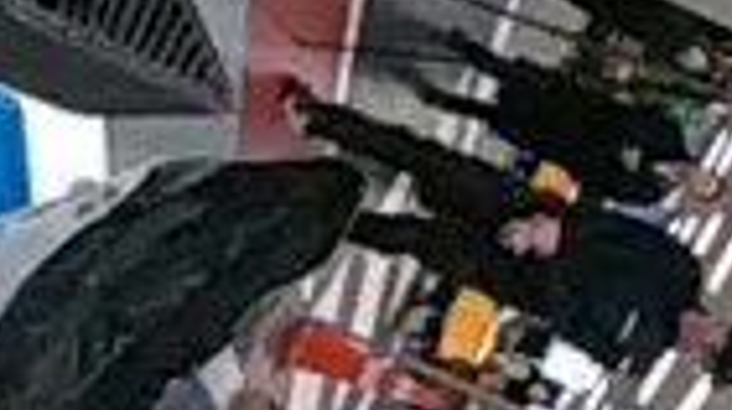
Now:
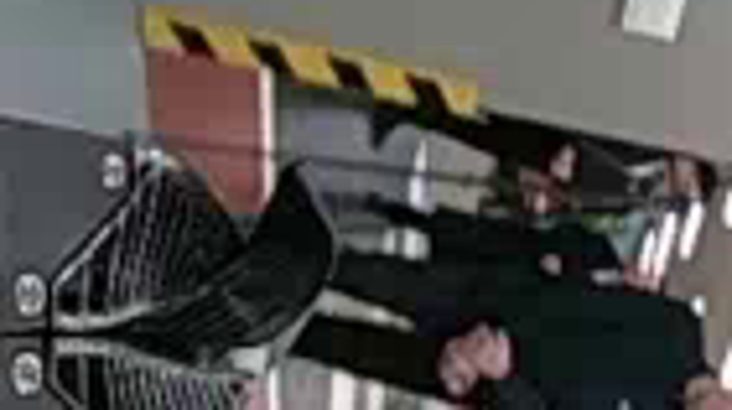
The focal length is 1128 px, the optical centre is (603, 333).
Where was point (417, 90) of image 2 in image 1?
out of view
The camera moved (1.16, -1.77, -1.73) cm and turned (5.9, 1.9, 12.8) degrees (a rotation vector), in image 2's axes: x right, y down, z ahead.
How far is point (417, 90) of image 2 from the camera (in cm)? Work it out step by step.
In image 1: out of view, so can't triangulate
Depth ≈ 267.8 cm
